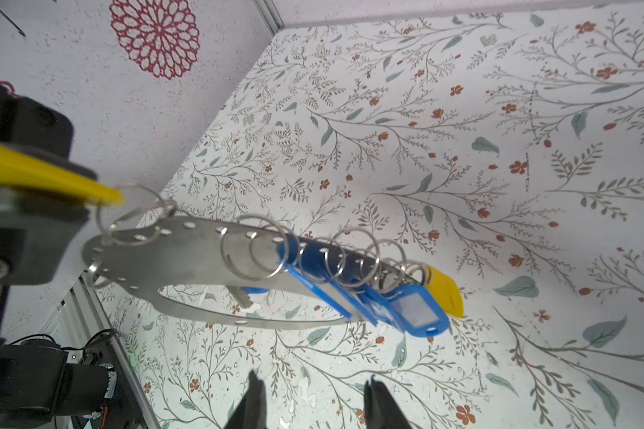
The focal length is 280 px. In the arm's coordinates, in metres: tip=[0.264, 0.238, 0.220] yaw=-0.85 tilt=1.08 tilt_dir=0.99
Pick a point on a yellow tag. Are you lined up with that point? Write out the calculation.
Yellow tag: pixel (11, 170)
Going straight down, the gripper lands at: (420, 411)
Gap right in the image ≈ -0.028 m
Gap up in the image ≈ 0.035 m
Image right, in the arm's axes = (cos(yaw), sin(yaw)) = (cos(-0.85), sin(-0.85)) = (0.660, -0.751)
Image up, in the arm's axes = (-sin(yaw), cos(yaw)) = (0.751, 0.660)
Move = gap right * image right + gap up * image up = -0.028 * (0.660, -0.751) + 0.035 * (0.751, 0.660) = (0.008, 0.044) m
New position = tip + move = (0.264, 0.238) + (0.008, 0.044) = (0.272, 0.282) m
Distance to move = sqrt(0.008^2 + 0.044^2) = 0.045 m
Lined up (within 0.02 m)? 0.045 >= 0.02, so no
